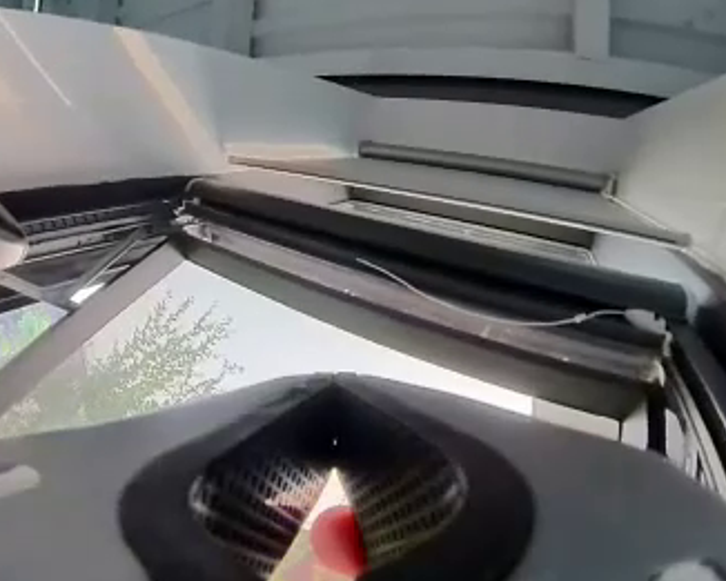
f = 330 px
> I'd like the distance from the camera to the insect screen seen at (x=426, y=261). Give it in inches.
About 14.1 in.
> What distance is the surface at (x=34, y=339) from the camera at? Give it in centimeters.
About 36.3 cm.
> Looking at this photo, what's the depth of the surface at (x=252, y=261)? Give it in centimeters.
Its depth is about 44.8 cm.
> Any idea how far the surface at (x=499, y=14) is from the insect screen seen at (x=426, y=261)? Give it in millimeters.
Estimated: 1235 mm.
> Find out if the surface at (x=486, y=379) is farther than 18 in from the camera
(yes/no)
no
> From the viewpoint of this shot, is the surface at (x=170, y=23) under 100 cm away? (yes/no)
no
